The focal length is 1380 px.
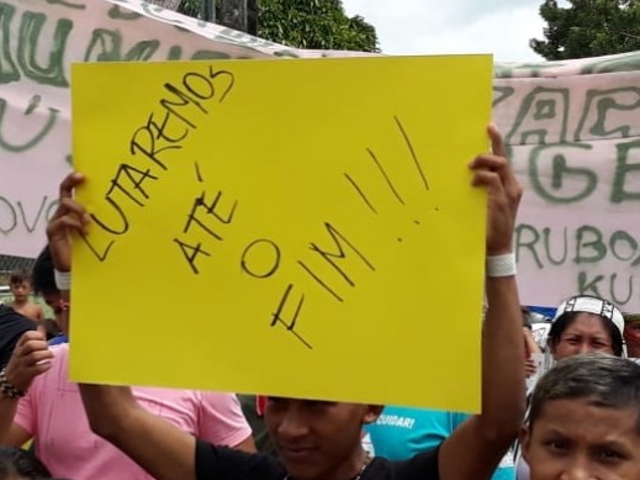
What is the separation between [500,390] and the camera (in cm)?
237

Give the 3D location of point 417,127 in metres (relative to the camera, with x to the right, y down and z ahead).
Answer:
(0.17, -0.19, 2.35)

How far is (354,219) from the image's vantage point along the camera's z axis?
2.39m

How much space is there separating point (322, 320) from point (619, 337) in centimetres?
198

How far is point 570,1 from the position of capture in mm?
36006

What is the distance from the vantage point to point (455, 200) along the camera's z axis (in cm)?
231

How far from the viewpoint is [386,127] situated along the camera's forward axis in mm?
2376

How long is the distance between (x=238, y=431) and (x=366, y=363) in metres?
1.27

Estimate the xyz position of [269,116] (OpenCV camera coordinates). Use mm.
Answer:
(-90, -220, 2478)

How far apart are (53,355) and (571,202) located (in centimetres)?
183

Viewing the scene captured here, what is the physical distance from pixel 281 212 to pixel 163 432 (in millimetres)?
594

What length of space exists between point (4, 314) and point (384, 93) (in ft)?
7.05

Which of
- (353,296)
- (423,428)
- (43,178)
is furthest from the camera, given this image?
(43,178)

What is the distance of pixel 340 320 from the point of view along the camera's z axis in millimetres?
2360

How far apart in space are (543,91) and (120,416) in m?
2.34

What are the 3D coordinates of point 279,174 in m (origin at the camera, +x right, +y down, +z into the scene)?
(-0.07, -0.12, 2.46)

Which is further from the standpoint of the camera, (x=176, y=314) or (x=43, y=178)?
(x=43, y=178)

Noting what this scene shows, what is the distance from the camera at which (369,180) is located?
2.38 m

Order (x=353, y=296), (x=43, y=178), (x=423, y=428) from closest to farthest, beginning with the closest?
1. (x=353, y=296)
2. (x=423, y=428)
3. (x=43, y=178)

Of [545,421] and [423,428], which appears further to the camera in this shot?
[423,428]

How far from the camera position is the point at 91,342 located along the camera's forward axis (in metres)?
2.53

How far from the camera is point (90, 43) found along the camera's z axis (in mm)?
4684
